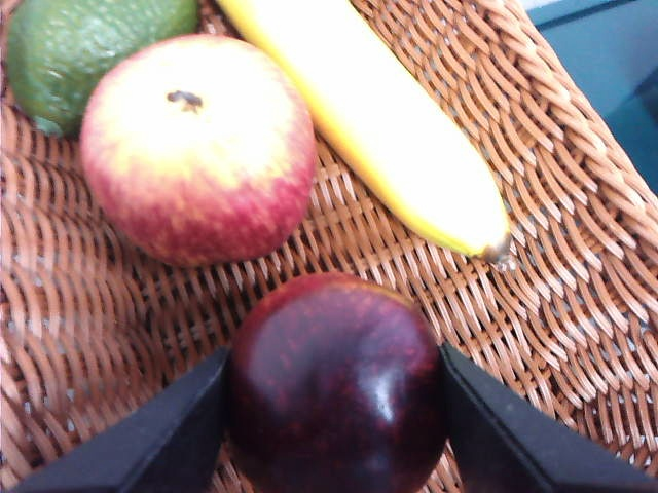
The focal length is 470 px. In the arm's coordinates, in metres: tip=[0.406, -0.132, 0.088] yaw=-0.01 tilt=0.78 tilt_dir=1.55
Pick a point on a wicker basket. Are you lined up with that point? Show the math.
Wicker basket: pixel (576, 205)
Spot straight below the gripper: (340, 359)
Error right in the picture ≈ 0.076 m
Error up in the picture ≈ 0.051 m
Picture right, in the arm's axes = (cos(yaw), sin(yaw)) = (cos(-0.01), sin(-0.01)) = (1.000, -0.010)
Picture up, in the arm's axes = (-sin(yaw), cos(yaw)) = (0.010, 1.000)
Move = error right × picture right + error up × picture up = 0.076 × (1.000, -0.010) + 0.051 × (0.010, 1.000) = (0.077, 0.050) m
Target = tip + move = (0.406, -0.132) + (0.077, 0.050) = (0.483, -0.082) m
Distance to move = √(0.077² + 0.050²) = 0.092 m
Lined up (within 0.02 m)? 0.092 ≥ 0.02, so no
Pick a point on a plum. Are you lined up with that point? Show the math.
Plum: pixel (338, 383)
Spot straight below the gripper: (340, 359)
Error right in the picture ≈ -0.001 m
Error up in the picture ≈ -0.010 m
Picture right, in the arm's axes = (cos(yaw), sin(yaw)) = (cos(-0.01), sin(-0.01)) = (1.000, -0.010)
Picture up, in the arm's axes = (-sin(yaw), cos(yaw)) = (0.010, 1.000)
Move = error right × picture right + error up × picture up = -0.001 × (1.000, -0.010) + (-0.010) × (0.010, 1.000) = (-0.001, -0.010) m
Target = tip + move = (0.406, -0.132) + (-0.001, -0.010) = (0.405, -0.142) m
Distance to move = √((-0.001)² + (-0.010)²) = 0.010 m
Lined up (within 0.02 m)? 0.010 < 0.02, so yes
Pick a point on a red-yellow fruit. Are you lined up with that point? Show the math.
Red-yellow fruit: pixel (196, 144)
Spot straight below the gripper: (340, 359)
Error right in the picture ≈ -0.039 m
Error up in the picture ≈ 0.053 m
Picture right, in the arm's axes = (cos(yaw), sin(yaw)) = (cos(-0.01), sin(-0.01)) = (1.000, -0.010)
Picture up, in the arm's axes = (-sin(yaw), cos(yaw)) = (0.010, 1.000)
Move = error right × picture right + error up × picture up = -0.039 × (1.000, -0.010) + 0.053 × (0.010, 1.000) = (-0.038, 0.053) m
Target = tip + move = (0.406, -0.132) + (-0.038, 0.053) = (0.368, -0.079) m
Distance to move = √((-0.038)² + 0.053²) = 0.065 m
Lined up (within 0.02 m)? 0.065 ≥ 0.02, so no
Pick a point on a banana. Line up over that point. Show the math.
Banana: pixel (380, 123)
Spot straight below the gripper: (340, 359)
Error right in the picture ≈ 0.014 m
Error up in the picture ≈ 0.080 m
Picture right, in the arm's axes = (cos(yaw), sin(yaw)) = (cos(-0.01), sin(-0.01)) = (1.000, -0.010)
Picture up, in the arm's axes = (-sin(yaw), cos(yaw)) = (0.010, 1.000)
Move = error right × picture right + error up × picture up = 0.014 × (1.000, -0.010) + 0.080 × (0.010, 1.000) = (0.015, 0.080) m
Target = tip + move = (0.406, -0.132) + (0.015, 0.080) = (0.421, -0.052) m
Distance to move = √(0.015² + 0.080²) = 0.081 m
Lined up before moving (within 0.02 m)? 0.081 ≥ 0.02, so no
